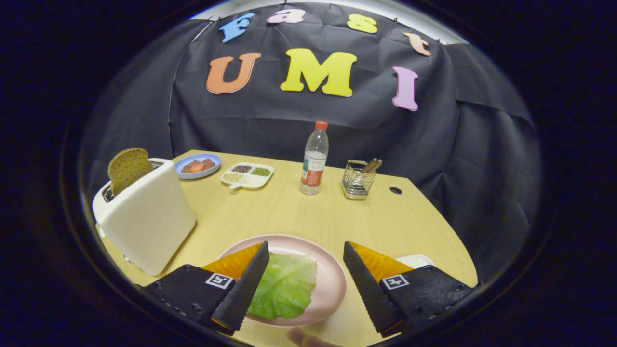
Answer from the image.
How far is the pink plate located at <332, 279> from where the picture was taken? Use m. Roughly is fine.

0.19

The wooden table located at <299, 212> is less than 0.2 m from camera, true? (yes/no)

no

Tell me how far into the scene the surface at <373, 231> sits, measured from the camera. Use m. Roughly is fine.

0.33

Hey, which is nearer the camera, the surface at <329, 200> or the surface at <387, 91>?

surface at <329, 200>

